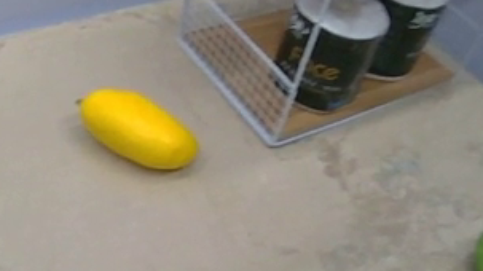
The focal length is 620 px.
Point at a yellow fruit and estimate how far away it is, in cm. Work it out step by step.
Position in the image: (126, 121)
Opposite edges: (89, 96), (186, 164)
Apparent span = √((186 − 89)² + (164 − 96)²) = 118 px
Actual span ≈ 11.4 cm
Distance = focal length × actual span ÷ apparent span = 620 × 11.4 ÷ 118 = 59.9 cm
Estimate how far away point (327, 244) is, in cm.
59.0
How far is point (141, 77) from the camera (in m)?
0.701
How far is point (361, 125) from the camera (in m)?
0.709
